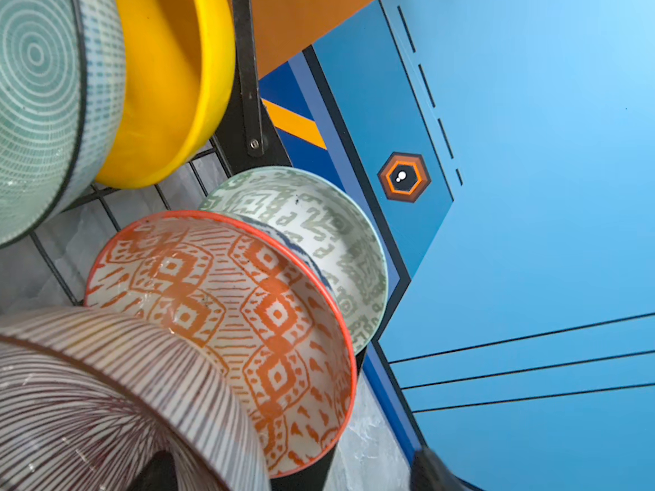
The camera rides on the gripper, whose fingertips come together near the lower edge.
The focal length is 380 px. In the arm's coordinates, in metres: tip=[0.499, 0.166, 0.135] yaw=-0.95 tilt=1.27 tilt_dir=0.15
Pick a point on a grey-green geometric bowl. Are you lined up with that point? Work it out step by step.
Grey-green geometric bowl: at (282, 197)
Where the gripper would land if lowered straight down: (67, 483)
Gap right in the image ≈ 0.059 m
Gap up in the image ≈ 0.147 m
Image right, in the arm's axes = (cos(yaw), sin(yaw)) = (cos(-0.95), sin(-0.95)) = (0.582, -0.813)
Image up, in the arm's axes = (-sin(yaw), cos(yaw)) = (0.813, 0.582)
Move = gap right × image right + gap up × image up = 0.059 × (0.582, -0.813) + 0.147 × (0.813, 0.582) = (0.154, 0.038) m
Goal = tip + move = (0.499, 0.166) + (0.154, 0.038) = (0.653, 0.204) m
Length of the move = √(0.154² + 0.038²) = 0.159 m
Lined up (within 0.02 m)? 0.159 ≥ 0.02, so no
